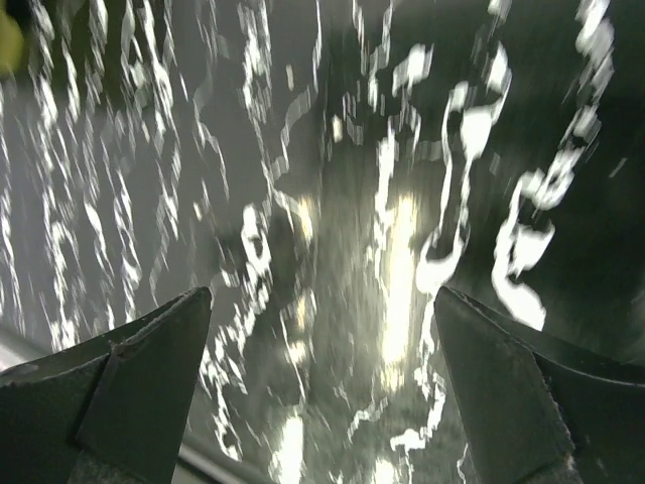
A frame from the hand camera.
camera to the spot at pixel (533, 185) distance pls About 7.1 in.
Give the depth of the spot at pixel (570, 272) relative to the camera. About 6.9 in.
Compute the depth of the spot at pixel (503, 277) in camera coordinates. About 7.6 in.
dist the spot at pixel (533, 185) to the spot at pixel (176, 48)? About 10.7 in.
